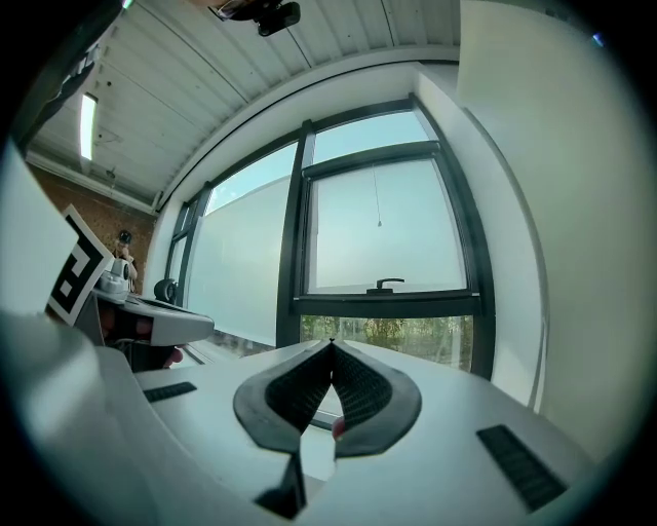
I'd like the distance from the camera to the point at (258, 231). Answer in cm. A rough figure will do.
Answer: 109 cm
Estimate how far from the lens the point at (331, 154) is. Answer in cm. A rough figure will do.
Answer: 103 cm
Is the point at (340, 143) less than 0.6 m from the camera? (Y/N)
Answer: N
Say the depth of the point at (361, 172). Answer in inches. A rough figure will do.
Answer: 35 in
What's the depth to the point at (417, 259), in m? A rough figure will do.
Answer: 0.67 m
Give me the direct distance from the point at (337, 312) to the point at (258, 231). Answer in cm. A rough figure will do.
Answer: 84 cm
